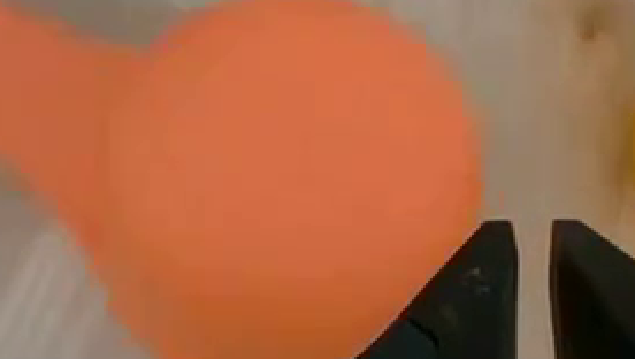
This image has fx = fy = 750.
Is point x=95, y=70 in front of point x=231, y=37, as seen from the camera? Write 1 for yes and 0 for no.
0
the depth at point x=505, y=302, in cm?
7.6 cm.
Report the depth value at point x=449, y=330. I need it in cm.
7.1 cm.
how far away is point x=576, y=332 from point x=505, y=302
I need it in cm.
1.7 cm.
